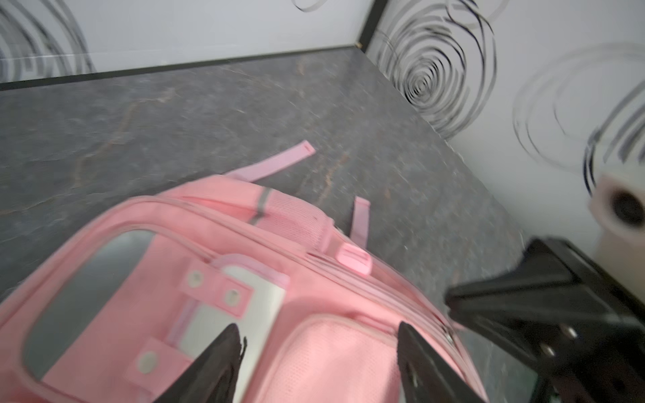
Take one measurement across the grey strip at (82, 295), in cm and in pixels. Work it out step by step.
Physical size ≈ 3.1 cm
Edge pixels: (66, 282), (100, 309)
Size in pixels = √((100 − 66)² + (309 − 282)²) = 43 px
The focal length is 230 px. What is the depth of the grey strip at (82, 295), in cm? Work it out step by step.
Distance = focal length × physical size ÷ size in pixels = 230 × 3.1 ÷ 43 = 16.6 cm
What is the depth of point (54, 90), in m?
0.31
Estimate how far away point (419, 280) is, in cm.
34.9
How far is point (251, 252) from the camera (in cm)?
19.6
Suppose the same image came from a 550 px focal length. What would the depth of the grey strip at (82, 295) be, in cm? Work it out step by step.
Distance = focal length × physical size ÷ size in pixels = 550 × 3.1 ÷ 43 = 39.7 cm
